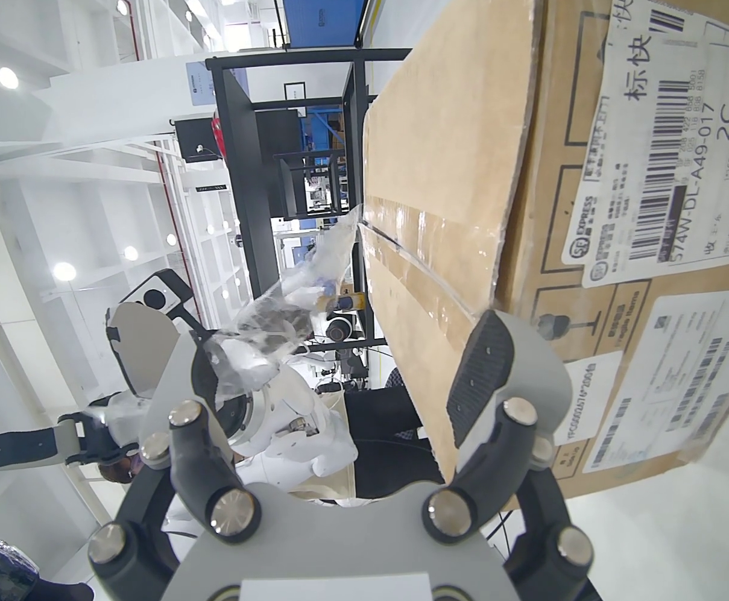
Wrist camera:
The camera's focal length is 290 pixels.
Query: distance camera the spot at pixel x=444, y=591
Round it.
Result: 2 in.
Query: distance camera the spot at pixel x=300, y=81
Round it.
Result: 143 in.
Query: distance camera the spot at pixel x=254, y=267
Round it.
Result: 32 in.
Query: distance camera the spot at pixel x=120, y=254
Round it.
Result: 156 in.
